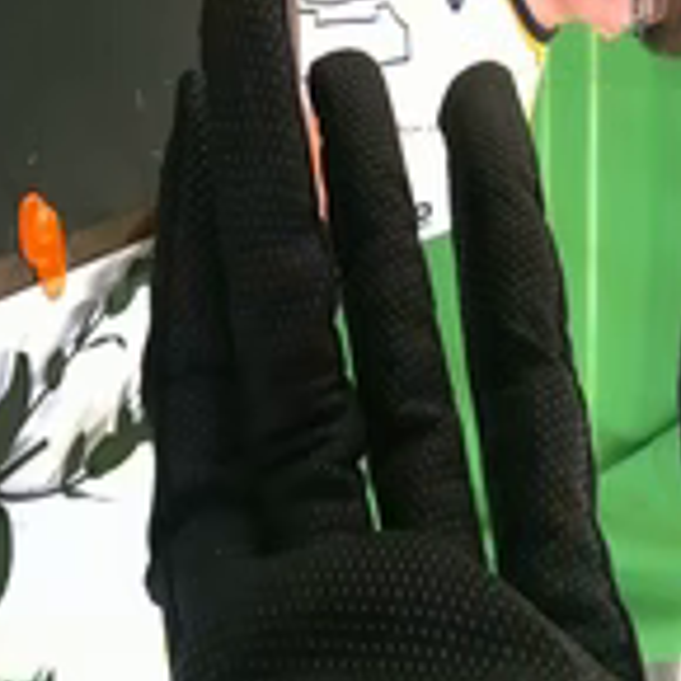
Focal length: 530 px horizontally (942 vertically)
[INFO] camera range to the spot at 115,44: 0.217 metres
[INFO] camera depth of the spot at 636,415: 1.190 metres
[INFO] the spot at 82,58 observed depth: 0.199 metres
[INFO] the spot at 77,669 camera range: 0.199 metres
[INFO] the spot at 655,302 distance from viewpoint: 1.152 metres
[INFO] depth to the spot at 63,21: 0.190 metres
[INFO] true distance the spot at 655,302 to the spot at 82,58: 1.255 metres
